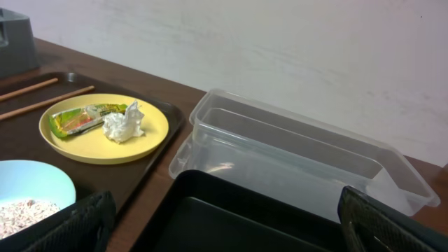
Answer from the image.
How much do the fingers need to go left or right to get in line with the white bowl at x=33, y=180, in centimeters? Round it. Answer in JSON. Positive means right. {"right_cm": -19}
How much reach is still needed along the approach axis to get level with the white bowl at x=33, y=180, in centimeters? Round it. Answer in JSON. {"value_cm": 11}
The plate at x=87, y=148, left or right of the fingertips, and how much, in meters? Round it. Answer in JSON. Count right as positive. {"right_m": -0.19}
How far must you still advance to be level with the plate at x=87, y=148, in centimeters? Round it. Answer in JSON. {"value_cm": 21}
